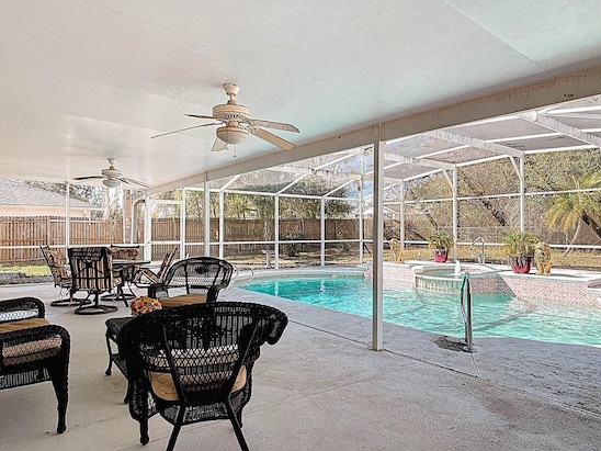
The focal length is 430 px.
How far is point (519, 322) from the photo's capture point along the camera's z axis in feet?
22.0

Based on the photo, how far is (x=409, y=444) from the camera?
8.09ft

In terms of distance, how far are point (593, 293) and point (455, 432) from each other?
271 inches

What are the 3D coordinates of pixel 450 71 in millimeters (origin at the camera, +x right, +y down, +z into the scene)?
(1086, -1111, 3059)

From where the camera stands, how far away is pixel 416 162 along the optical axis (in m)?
10.6

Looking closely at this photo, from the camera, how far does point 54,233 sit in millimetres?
11008

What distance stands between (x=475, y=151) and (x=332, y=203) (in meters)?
5.04

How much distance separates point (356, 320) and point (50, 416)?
3783 millimetres

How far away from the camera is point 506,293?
902 centimetres

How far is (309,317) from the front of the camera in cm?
602

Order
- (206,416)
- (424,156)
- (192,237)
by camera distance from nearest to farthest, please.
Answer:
(206,416), (424,156), (192,237)

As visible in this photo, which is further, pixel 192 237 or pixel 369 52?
pixel 192 237

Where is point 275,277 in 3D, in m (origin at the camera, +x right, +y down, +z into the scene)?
(-0.68, 1.45, 12.07)

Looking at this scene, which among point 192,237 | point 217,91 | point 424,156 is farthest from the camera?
point 192,237

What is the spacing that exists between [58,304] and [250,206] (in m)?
6.72

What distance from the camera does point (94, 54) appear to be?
291 cm

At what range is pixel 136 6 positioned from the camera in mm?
2249

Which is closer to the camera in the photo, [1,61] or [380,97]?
[1,61]

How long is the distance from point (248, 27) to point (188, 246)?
10485mm

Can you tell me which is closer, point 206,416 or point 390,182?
point 206,416

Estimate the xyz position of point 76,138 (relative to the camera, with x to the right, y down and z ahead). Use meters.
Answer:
(-2.98, -1.15, 5.81)

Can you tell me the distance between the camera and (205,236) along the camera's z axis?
875cm

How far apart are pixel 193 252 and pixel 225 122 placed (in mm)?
9454
